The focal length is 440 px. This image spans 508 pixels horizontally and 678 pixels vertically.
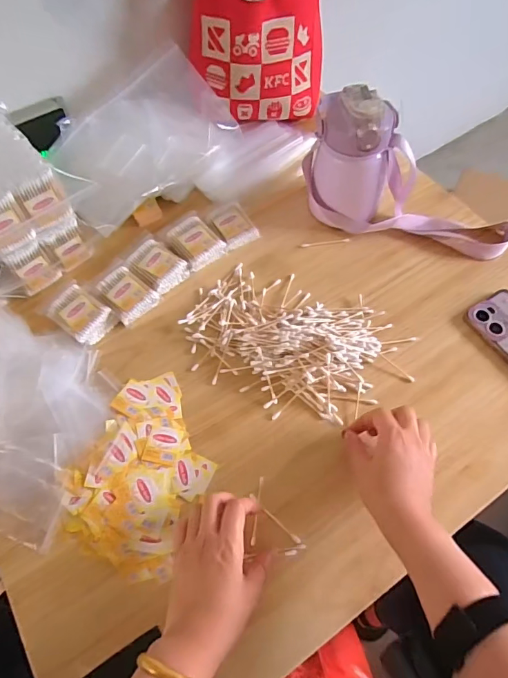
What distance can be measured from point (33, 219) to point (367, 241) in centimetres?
45.8

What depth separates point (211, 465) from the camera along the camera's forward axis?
50.7 cm

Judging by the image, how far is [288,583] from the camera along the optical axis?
455 millimetres

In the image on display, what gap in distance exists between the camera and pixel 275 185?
704mm

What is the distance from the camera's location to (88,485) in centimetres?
49.1

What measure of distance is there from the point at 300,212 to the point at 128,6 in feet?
1.367

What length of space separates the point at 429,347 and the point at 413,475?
20.2 centimetres

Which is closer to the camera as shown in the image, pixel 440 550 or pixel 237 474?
pixel 440 550

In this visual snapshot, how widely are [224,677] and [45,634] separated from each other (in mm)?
187

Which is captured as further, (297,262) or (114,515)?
(297,262)

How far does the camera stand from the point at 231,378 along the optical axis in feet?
1.795

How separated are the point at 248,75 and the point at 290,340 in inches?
17.15

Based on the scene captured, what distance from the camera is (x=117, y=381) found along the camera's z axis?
1.825 ft

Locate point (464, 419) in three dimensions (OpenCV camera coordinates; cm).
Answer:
(25.0, 9.6, 52.2)

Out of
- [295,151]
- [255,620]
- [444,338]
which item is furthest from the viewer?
[295,151]

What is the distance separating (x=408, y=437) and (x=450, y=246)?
1.084 ft

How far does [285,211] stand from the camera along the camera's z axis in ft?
2.301

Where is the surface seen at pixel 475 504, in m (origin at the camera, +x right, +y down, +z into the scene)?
(0.240, 0.179, 0.474)

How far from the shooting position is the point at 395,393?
531 mm

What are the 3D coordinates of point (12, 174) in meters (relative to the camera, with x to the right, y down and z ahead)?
(-0.292, -0.199, 0.529)

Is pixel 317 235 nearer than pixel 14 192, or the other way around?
pixel 14 192

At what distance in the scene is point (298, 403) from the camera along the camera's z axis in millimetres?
527

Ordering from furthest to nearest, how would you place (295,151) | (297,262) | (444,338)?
(295,151) → (297,262) → (444,338)
